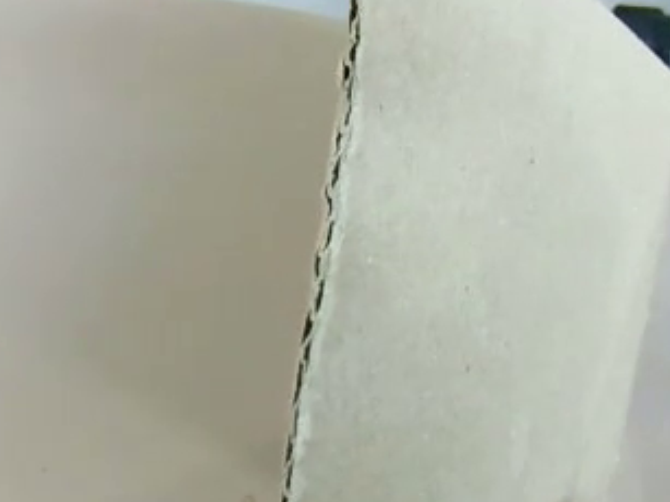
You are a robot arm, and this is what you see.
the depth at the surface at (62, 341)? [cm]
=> 25.1 cm
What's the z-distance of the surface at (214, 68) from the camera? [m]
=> 0.255 m
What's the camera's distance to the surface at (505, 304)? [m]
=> 0.125 m
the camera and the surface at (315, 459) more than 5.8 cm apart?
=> Yes
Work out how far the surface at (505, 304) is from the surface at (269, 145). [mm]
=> 151 mm
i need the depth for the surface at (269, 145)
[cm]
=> 26.1 cm
